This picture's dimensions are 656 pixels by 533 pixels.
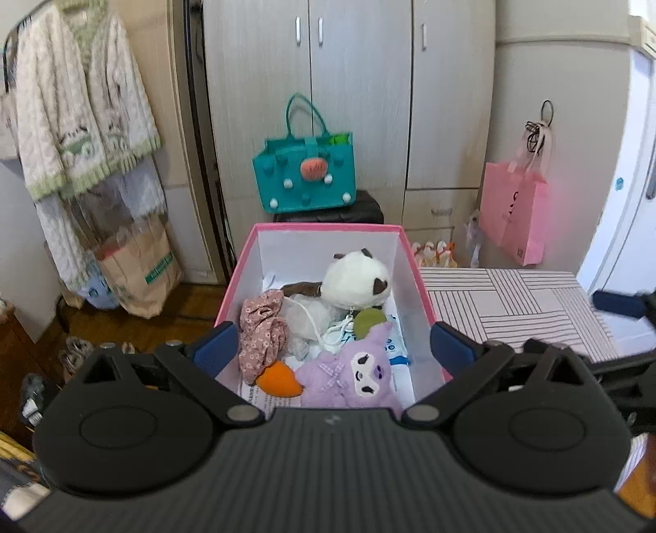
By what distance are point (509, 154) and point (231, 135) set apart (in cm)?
101.1

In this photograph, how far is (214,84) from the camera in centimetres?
87.0

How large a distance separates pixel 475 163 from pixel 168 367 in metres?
1.301

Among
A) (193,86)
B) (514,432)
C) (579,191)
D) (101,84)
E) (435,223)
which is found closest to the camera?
(514,432)

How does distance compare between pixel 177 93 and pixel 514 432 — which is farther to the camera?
pixel 177 93

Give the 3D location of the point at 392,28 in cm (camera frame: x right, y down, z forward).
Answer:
(20.5, -75.8, 81.7)

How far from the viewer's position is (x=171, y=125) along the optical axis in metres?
1.020

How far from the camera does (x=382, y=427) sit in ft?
0.182

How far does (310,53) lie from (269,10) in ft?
0.691

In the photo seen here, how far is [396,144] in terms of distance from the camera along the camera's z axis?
3.486 feet

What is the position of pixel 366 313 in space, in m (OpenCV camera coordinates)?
(0.042, 0.070, 0.355)

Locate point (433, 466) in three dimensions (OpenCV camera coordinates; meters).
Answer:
(0.018, 0.038, 0.043)

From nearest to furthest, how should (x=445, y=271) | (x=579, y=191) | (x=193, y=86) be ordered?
(x=445, y=271) < (x=579, y=191) < (x=193, y=86)

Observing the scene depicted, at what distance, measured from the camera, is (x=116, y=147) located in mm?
806

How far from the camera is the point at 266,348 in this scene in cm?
28.2

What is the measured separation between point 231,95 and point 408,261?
87.5cm

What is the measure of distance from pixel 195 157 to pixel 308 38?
2.188 feet

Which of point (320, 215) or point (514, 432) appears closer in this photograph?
point (514, 432)

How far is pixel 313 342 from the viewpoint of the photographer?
363 millimetres

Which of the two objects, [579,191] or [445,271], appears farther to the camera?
[579,191]

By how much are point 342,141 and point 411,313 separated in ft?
2.443

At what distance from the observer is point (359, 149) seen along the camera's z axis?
1.061m

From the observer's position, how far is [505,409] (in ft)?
0.181
